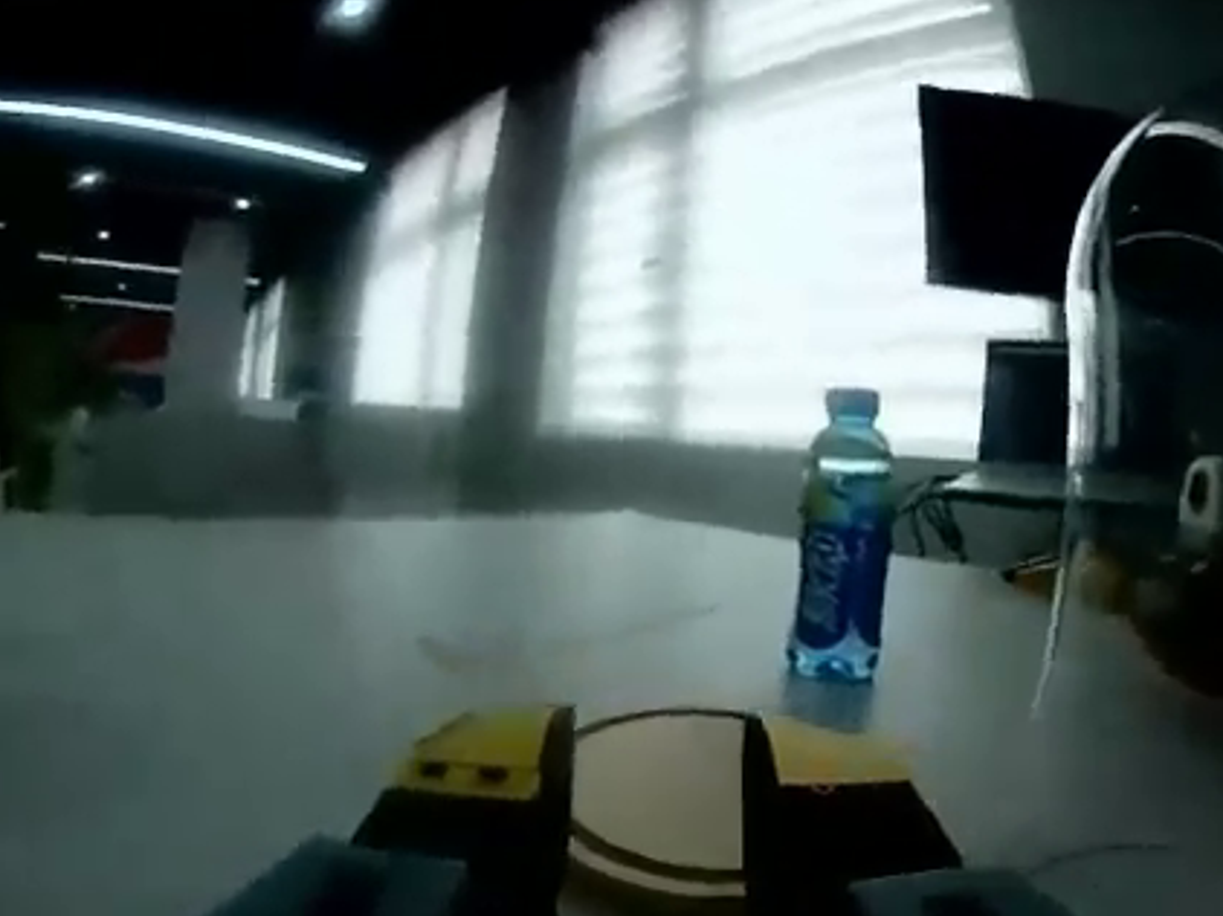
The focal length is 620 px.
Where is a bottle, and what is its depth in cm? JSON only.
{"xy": [847, 511], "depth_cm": 41.2}
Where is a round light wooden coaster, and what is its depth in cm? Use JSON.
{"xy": [653, 772], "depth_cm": 25.3}
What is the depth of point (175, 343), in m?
3.477
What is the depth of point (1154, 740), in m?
0.263
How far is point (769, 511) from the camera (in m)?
1.714
